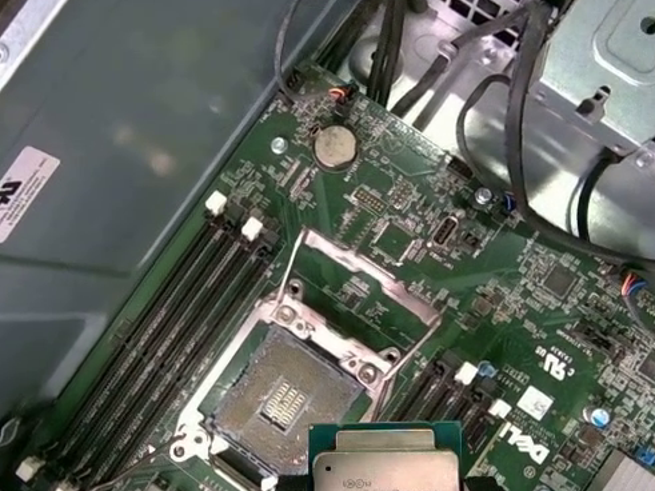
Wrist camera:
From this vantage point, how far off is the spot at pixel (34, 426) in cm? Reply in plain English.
The spot at pixel (34, 426) is at a depth of 25.2 centimetres.

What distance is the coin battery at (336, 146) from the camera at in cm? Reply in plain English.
From where the picture was taken, the coin battery at (336, 146) is about 25.2 centimetres away.

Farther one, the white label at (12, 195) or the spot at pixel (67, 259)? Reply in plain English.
As for the white label at (12, 195) and the spot at pixel (67, 259), the farther away is the spot at pixel (67, 259).

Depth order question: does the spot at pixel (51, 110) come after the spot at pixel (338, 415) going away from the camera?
no

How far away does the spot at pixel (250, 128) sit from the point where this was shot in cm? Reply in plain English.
The spot at pixel (250, 128) appears at a camera distance of 26.4 centimetres.

